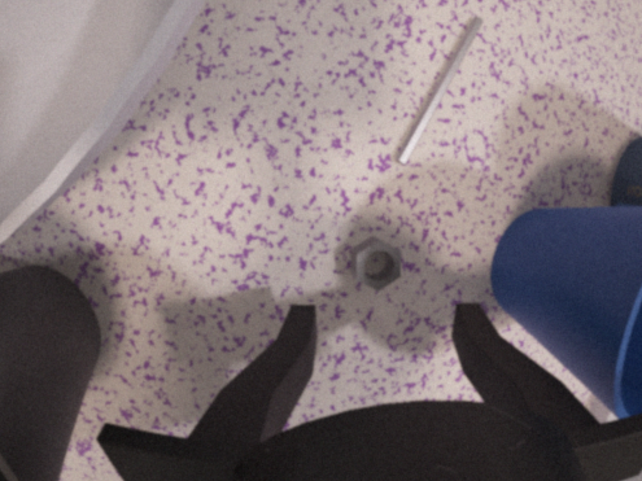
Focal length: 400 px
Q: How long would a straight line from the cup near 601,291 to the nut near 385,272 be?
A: About 74 mm.
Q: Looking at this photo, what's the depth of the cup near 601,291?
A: About 88 mm.
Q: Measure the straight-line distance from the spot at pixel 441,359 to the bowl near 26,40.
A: About 205 mm.
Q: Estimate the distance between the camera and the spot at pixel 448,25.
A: About 132 mm.
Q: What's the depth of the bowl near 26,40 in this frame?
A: About 102 mm.
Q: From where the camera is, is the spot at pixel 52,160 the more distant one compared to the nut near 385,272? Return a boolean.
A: False
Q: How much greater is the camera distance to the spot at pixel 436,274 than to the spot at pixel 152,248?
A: About 21 mm.
